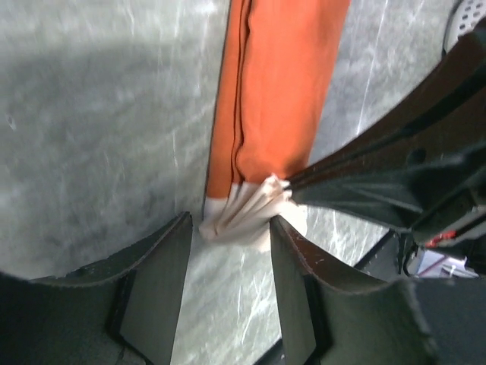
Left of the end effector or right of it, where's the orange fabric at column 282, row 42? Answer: right
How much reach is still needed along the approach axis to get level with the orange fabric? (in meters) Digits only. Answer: 0.081
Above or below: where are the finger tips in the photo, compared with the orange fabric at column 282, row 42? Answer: below
